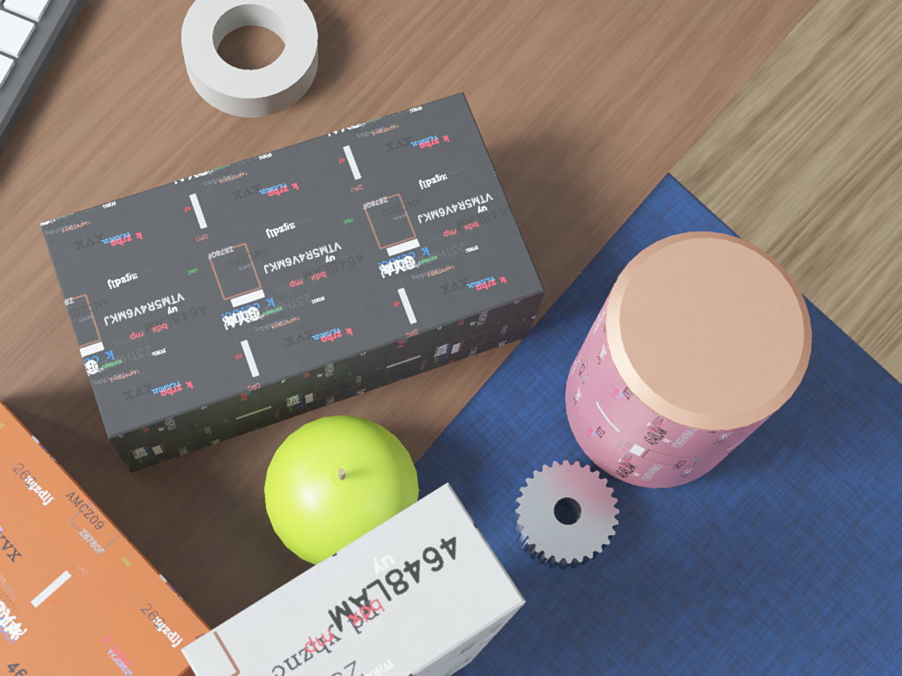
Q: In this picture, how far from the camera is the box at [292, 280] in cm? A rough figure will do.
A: about 57 centimetres
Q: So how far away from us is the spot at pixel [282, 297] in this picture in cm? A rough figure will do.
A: about 57 centimetres
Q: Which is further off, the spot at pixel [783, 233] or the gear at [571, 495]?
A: the spot at pixel [783, 233]
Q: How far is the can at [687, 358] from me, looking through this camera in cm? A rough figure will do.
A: about 52 centimetres
